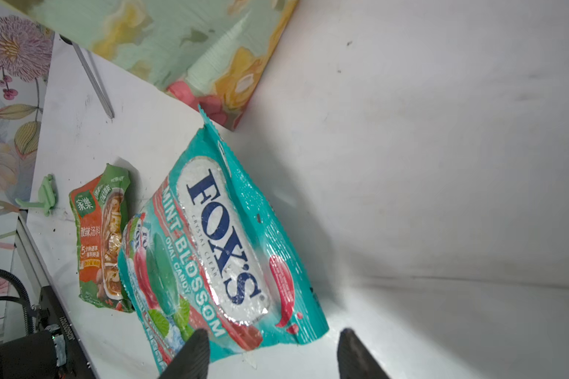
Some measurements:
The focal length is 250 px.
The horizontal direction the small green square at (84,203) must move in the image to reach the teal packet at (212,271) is right.
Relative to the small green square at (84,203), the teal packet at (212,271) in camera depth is closer.
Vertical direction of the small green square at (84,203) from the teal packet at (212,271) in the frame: up
